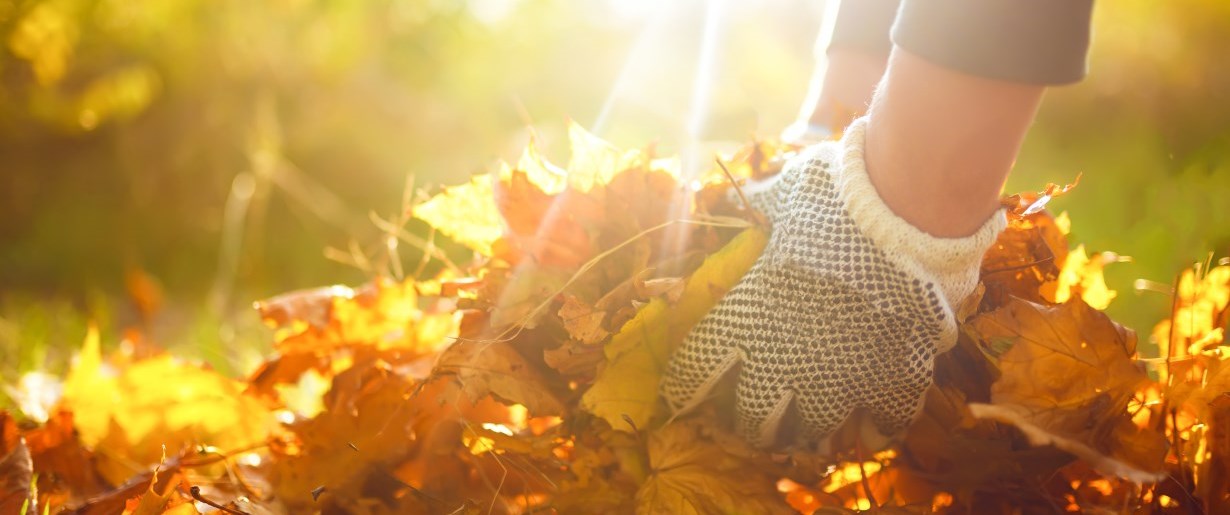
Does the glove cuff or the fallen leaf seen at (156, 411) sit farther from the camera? The fallen leaf
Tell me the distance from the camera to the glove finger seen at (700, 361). 52.5 cm
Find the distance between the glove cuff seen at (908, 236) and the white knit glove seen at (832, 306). 4.9 cm
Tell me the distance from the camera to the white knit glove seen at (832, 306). 49.9 cm
